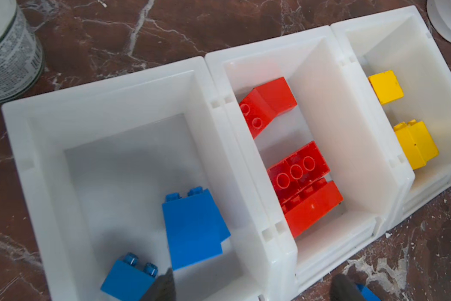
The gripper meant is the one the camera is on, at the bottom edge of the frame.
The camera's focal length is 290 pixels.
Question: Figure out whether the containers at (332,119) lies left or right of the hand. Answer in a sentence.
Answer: Relative to the gripper, the containers at (332,119) is on the right.

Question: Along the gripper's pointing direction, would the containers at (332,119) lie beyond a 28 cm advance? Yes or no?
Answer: no

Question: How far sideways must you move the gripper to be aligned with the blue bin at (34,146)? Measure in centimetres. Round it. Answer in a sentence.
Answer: The lateral offset of the blue bin at (34,146) from the gripper fingertips is 12 cm to the left.

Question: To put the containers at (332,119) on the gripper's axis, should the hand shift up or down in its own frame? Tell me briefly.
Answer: Move the gripper down.

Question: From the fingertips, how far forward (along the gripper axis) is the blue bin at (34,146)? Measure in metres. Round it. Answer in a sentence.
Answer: The approach-axis offset between the TCP and the blue bin at (34,146) is 0.08 m.

